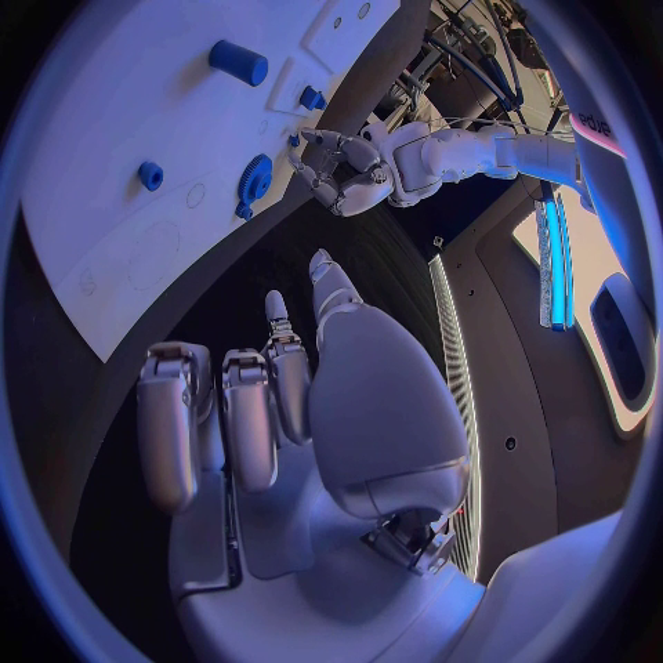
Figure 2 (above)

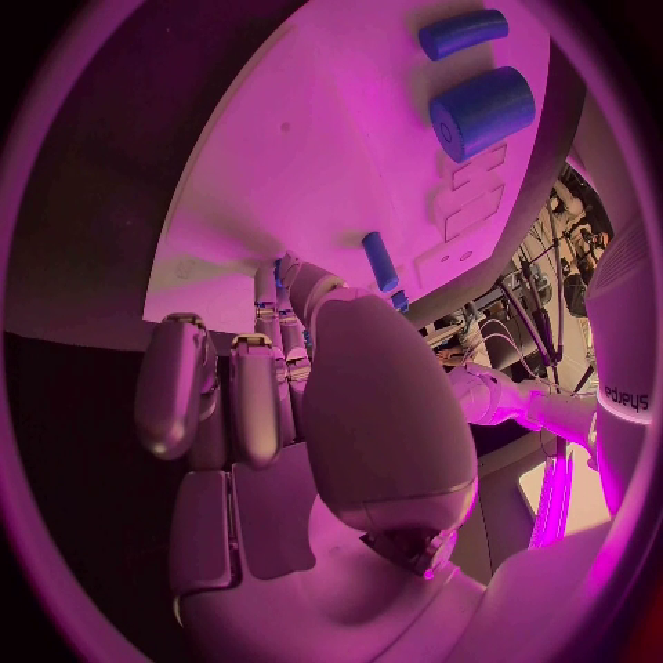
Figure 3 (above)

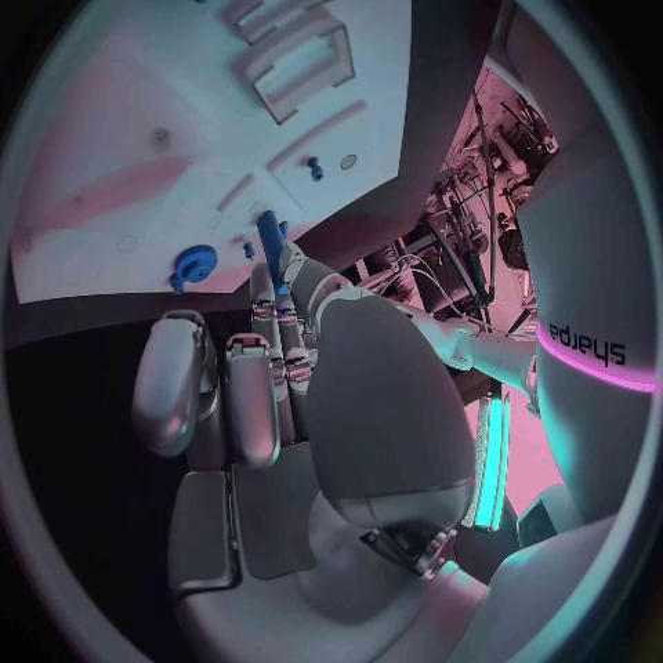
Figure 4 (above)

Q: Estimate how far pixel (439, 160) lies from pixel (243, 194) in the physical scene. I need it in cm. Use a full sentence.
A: Pixel (439, 160) lies at a distance from pixel (243, 194) of about 35 centimeters.
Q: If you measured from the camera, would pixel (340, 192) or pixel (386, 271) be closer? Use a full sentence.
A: Of pixel (386, 271) and pixel (340, 192), the one nearer the lens is pixel (340, 192).
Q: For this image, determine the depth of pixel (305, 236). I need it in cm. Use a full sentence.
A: The scene depth at pixel (305, 236) is 35 centimeters.
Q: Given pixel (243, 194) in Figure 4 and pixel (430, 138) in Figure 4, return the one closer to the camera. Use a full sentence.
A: Comparing pixel (243, 194) in Figure 4 and pixel (430, 138) in Figure 4, the smaller distance from the camera belongs to pixel (243, 194) in Figure 4.
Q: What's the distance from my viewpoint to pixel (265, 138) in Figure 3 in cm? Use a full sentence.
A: The z-distance from the camera to pixel (265, 138) in Figure 3 is 7 centimeters.
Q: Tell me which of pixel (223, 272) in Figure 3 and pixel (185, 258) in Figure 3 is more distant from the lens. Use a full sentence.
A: Given pixel (223, 272) in Figure 3 and pixel (185, 258) in Figure 3, the farther one from the lens is pixel (223, 272) in Figure 3.
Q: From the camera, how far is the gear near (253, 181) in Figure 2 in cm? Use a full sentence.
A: The scene depth at the gear near (253, 181) in Figure 2 is 21 centimeters.
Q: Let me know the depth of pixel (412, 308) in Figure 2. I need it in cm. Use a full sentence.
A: The distance between the lens and pixel (412, 308) in Figure 2 is 165 centimeters.
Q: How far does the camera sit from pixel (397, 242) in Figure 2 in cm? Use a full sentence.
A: From the lens, pixel (397, 242) in Figure 2 is about 192 centimeters away.
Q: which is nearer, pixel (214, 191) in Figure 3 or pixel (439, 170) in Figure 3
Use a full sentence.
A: For pixel (214, 191) in Figure 3 versus pixel (439, 170) in Figure 3, closer to the camera is pixel (214, 191) in Figure 3.
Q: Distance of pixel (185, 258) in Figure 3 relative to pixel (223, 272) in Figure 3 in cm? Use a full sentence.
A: Going straight from pixel (223, 272) in Figure 3 to pixel (185, 258) in Figure 3 covers 3 centimeters.
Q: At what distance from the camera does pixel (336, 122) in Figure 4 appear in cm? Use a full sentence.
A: The z-distance from the camera to pixel (336, 122) in Figure 4 is 14 centimeters.
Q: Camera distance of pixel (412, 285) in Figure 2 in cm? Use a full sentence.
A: The estimated depth of pixel (412, 285) in Figure 2 from the camera is 184 centimeters.
